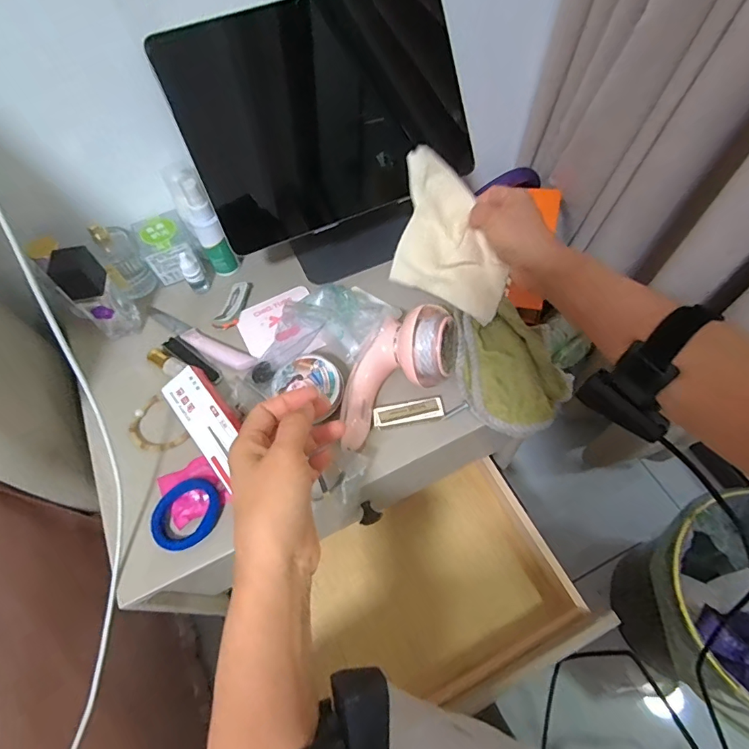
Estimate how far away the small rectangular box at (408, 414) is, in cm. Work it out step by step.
Edges: (373, 418), (444, 406)
Real span ≈ 6.9 cm
Apparent span = √((444 − 373)² + (418 − 406)²) = 72 px
Focal length ≈ 450 px
Distance = focal length × real span ÷ apparent span = 450 × 6.9 ÷ 72 = 43.1 cm
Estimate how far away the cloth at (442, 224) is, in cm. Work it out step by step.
Edges: (420, 145), (484, 325)
Real span ≈ 18.6 cm
Apparent span = √((484 − 420)² + (325 − 145)²) = 191 px
Distance = focal length × real span ÷ apparent span = 450 × 18.6 ÷ 191 = 43.8 cm
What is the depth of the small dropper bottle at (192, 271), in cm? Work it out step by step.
Edges: (183, 251), (203, 293)
Real span ≈ 5.3 cm
Apparent span = √((203 − 183)² + (293 − 251)²) = 47 px
Distance = focal length × real span ÷ apparent span = 450 × 5.3 ÷ 47 = 50.7 cm
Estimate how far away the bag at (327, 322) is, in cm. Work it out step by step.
Edges: (258, 367), (400, 314)
Real span ≈ 15.5 cm
Apparent span = √((400 − 258)² + (367 − 314)²) = 152 px
Distance = focal length × real span ÷ apparent span = 450 × 15.5 ÷ 152 = 45.9 cm
